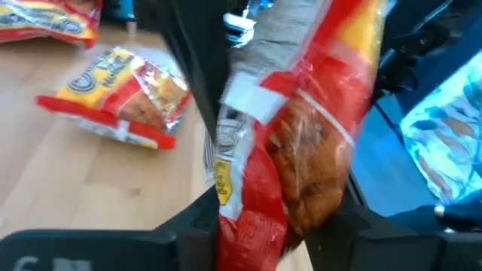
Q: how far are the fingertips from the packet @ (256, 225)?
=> The gap from the gripper tips to the packet @ (256, 225) is around 4.2 centimetres.
